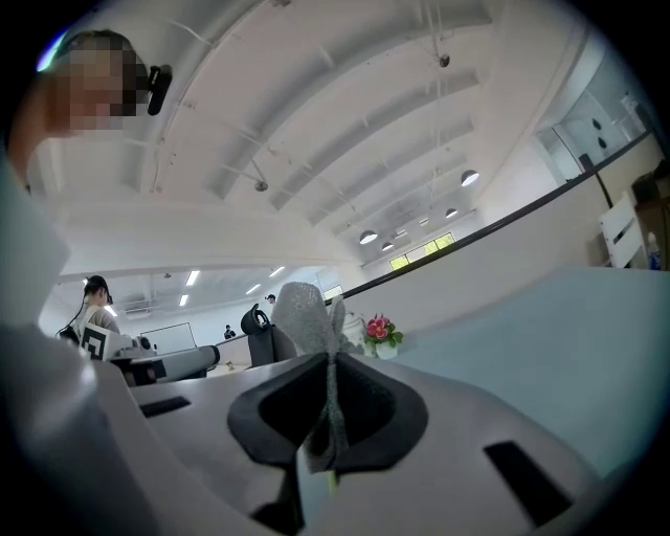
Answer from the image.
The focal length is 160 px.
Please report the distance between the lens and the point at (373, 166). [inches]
141.7

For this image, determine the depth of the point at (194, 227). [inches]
76.6

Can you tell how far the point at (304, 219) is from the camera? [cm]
452.6

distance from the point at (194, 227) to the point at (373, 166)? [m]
4.137

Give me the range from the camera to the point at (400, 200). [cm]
506.8

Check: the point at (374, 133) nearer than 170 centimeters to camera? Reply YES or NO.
NO

